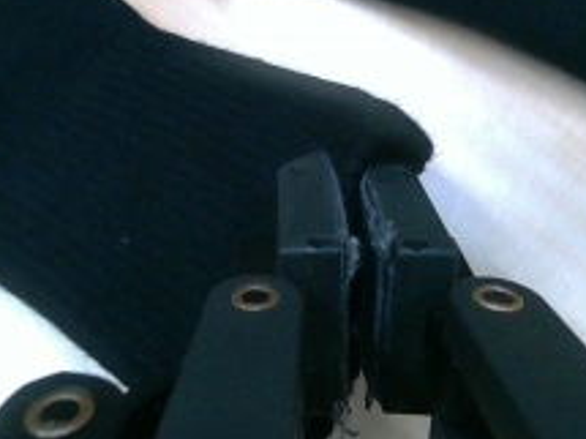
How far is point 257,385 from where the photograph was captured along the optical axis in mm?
59

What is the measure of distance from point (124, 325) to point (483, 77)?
10.5 centimetres

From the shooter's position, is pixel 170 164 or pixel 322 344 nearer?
pixel 322 344

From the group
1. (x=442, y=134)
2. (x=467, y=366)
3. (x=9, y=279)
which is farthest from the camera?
(x=442, y=134)

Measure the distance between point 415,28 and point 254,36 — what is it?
0.04 meters

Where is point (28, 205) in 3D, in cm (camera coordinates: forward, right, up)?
(13.0, -5.8, 0.3)

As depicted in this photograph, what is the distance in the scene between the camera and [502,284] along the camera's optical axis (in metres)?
0.07

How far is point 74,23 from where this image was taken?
0.16 m

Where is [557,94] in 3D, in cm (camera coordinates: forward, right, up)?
(14.7, 6.6, 3.1)

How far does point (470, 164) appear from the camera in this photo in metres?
0.14

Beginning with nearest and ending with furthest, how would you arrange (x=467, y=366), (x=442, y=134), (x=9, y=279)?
(x=467, y=366) < (x=9, y=279) < (x=442, y=134)

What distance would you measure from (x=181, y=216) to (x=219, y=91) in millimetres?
36

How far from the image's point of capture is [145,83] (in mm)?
147

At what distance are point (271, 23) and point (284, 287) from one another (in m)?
0.11

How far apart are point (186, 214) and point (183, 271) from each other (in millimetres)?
14

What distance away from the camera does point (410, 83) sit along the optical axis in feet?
0.50

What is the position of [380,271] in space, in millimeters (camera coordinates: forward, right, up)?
(80, 12, -7)

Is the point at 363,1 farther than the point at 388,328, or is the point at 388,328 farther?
the point at 363,1

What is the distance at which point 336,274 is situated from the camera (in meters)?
0.08

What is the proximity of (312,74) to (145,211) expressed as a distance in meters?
0.06

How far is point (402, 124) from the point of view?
118 mm

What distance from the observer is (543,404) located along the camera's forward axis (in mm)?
55

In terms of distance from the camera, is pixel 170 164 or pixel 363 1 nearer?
pixel 170 164
